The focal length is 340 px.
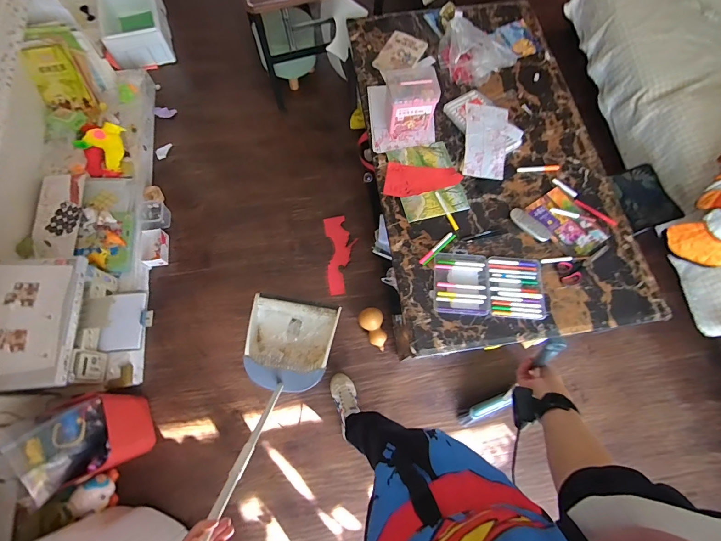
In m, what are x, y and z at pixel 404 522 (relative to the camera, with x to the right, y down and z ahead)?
(0.060, 0.348, 0.474)

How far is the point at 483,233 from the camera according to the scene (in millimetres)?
1123

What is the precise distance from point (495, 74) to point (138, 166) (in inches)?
62.36

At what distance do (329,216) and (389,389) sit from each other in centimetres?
80.6

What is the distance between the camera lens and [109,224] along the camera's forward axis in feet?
4.573

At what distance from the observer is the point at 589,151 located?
121.9cm

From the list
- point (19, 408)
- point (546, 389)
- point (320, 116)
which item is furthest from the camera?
point (320, 116)

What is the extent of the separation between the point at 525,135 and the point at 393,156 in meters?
0.493

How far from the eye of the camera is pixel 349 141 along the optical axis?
67.93 inches

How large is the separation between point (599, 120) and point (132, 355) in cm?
238.8

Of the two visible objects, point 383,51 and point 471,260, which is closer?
point 471,260

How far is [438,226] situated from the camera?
1132 millimetres

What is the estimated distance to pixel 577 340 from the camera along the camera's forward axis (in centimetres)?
138.8

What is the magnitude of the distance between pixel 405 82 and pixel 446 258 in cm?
57.7

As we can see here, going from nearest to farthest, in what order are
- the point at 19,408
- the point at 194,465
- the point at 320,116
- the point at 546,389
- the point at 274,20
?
the point at 546,389
the point at 19,408
the point at 194,465
the point at 274,20
the point at 320,116

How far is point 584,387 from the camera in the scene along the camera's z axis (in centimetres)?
141.6

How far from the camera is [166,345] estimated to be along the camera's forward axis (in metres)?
1.387

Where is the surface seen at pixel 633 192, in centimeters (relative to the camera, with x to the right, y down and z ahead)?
(114.4, -32.6, 143.8)

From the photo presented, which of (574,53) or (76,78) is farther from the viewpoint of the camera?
(574,53)

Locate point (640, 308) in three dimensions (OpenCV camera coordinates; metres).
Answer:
(0.851, 0.115, 1.044)

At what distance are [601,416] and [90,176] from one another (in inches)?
92.94

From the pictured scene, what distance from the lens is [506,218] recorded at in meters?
1.123

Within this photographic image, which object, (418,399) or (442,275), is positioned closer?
(442,275)
